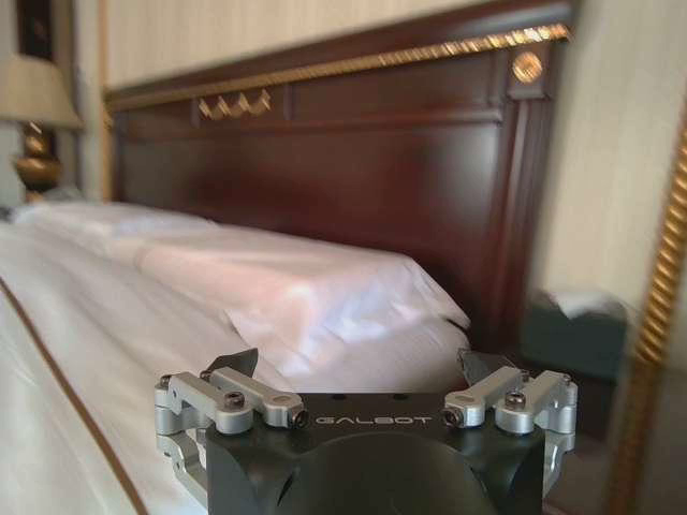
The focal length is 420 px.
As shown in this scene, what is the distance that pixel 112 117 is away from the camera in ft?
6.15

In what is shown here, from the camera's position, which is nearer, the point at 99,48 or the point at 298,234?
the point at 298,234

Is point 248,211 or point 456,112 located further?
point 248,211

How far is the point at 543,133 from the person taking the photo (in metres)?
0.78

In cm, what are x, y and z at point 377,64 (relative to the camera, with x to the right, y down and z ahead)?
(9.3, -45.0, 96.0)

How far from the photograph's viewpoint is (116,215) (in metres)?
1.36

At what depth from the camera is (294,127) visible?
116.9cm

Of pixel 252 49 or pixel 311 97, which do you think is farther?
pixel 252 49

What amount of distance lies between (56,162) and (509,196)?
226.2 cm

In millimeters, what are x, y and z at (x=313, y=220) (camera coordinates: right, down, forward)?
(-63, -111, 1164)

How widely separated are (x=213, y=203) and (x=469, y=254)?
941mm

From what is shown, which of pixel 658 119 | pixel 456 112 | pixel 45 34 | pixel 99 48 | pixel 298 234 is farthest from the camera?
pixel 45 34

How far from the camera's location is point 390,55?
0.93 m

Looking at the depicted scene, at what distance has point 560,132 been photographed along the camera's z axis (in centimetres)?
80.3

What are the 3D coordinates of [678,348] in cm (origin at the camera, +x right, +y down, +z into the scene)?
(58.3, 14.9, 70.7)

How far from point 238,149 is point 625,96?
40.43 inches

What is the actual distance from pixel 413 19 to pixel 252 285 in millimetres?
673

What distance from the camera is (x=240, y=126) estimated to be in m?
1.32

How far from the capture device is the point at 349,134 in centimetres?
105.2

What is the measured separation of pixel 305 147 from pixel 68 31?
6.641 ft

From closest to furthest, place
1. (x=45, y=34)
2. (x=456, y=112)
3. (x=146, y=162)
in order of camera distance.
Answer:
1. (x=456, y=112)
2. (x=146, y=162)
3. (x=45, y=34)

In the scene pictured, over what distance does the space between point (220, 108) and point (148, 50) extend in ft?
2.22

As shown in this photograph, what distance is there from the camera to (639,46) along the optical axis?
0.71 m
